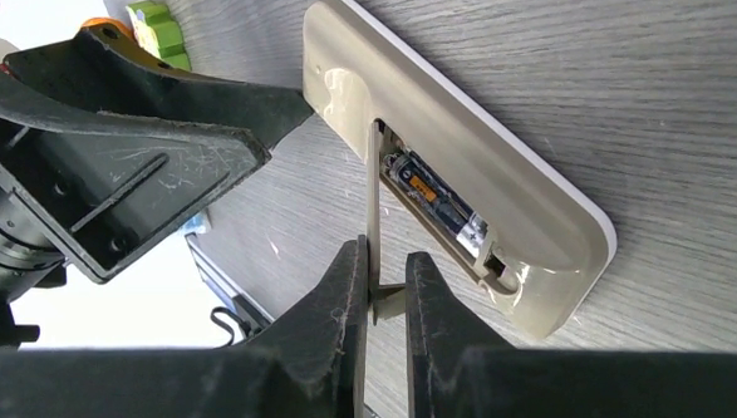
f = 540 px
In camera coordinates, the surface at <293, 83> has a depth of 0.27 m.
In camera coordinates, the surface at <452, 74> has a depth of 0.16 m.
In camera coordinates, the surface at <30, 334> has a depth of 0.32 m.
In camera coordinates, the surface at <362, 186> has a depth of 0.25 m.
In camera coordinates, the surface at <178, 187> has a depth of 0.21 m.
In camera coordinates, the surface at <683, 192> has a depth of 0.12 m.
